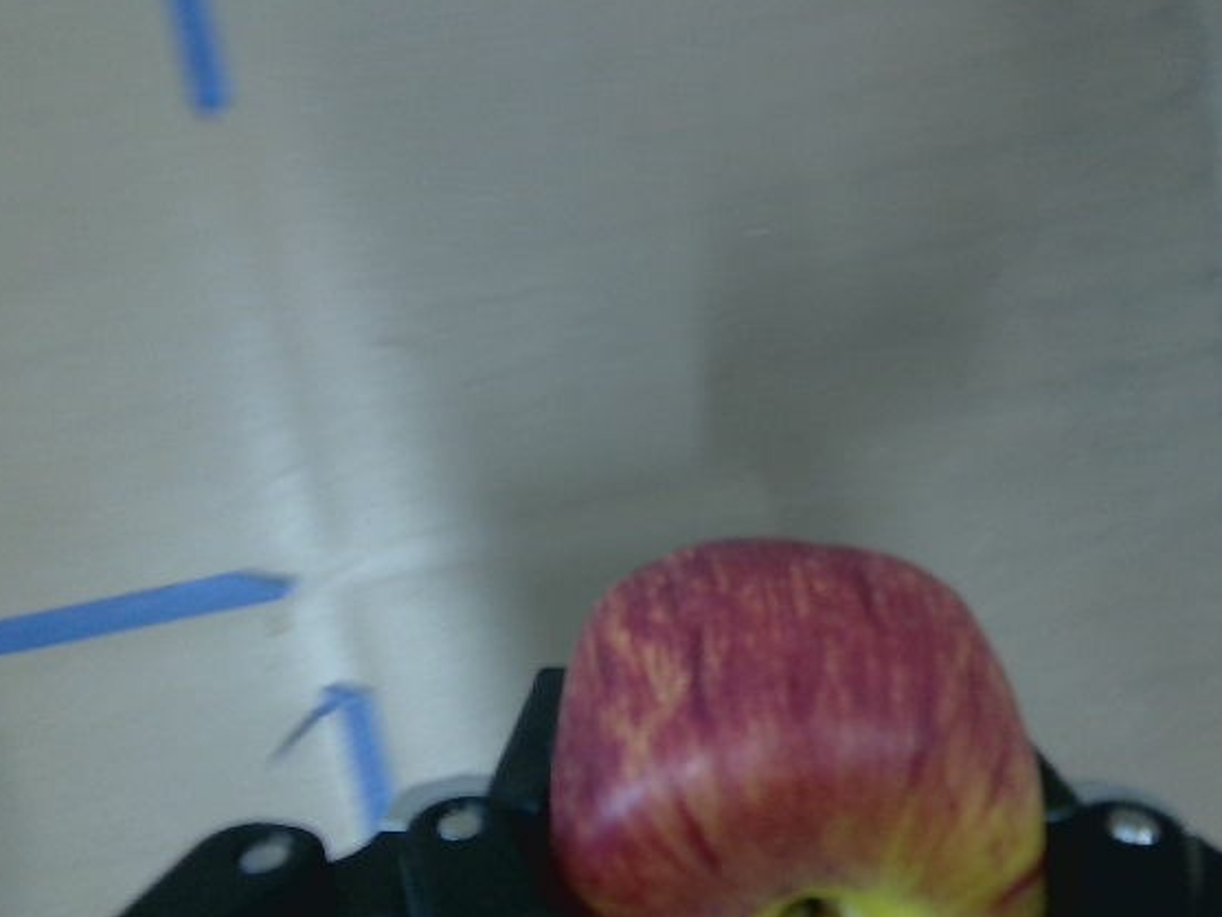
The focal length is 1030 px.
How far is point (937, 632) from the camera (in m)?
0.115
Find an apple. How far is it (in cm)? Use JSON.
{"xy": [790, 740], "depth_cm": 10.4}
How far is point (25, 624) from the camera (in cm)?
28.6
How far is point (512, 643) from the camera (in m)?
0.282
